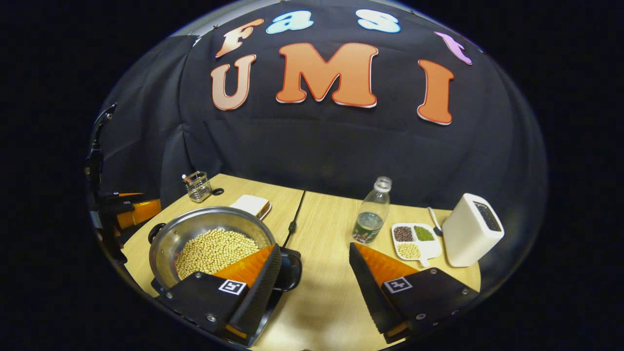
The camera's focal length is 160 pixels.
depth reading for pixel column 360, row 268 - 4 inches
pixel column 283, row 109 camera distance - 21 inches
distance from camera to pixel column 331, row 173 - 25 inches
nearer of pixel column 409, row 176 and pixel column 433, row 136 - pixel column 433, row 136
